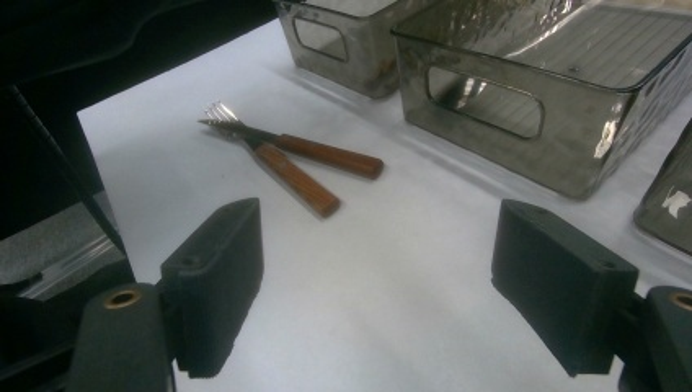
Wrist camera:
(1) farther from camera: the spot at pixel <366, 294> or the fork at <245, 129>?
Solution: My answer is the fork at <245, 129>.
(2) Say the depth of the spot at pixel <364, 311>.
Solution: I'd estimate 7.6 inches.
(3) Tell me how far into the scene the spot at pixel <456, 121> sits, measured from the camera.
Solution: I'd estimate 9.8 inches.
